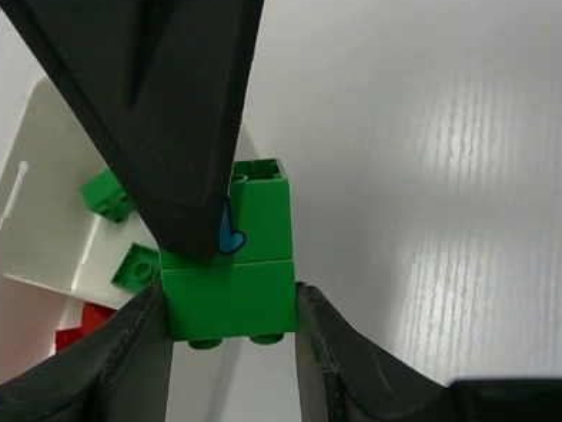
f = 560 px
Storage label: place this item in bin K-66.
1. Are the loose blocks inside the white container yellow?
No, they are green.
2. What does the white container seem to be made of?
It seems to be made of plastic.
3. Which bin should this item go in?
Bin K-66.
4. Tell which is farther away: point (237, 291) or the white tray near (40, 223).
The white tray near (40, 223)
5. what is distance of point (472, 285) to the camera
About 31.8cm
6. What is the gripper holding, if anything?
The gripper is holding green toy building blocks stacked together.
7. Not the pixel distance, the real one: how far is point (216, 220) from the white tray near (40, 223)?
About 27.2cm
